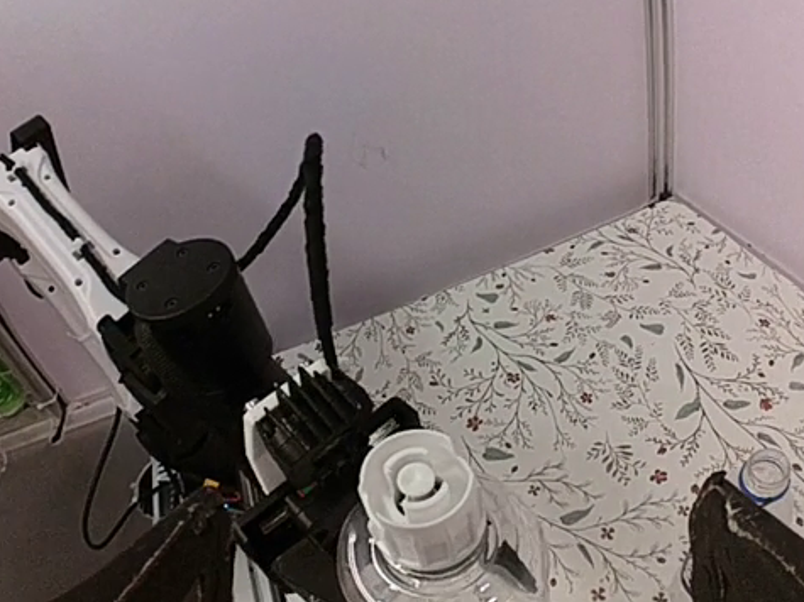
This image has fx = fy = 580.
Is `depth(the white cap at x=418, y=489) - depth(the labelled bottle at x=764, y=479)` negative or positive? Negative.
Would the labelled bottle at x=764, y=479 survive a crop that discards the left half of the image? Yes.
If a radar at the camera scanned the scene, which of the labelled bottle at x=764, y=479 or the white cap at x=418, y=489 would give the shorter echo delay? The white cap.
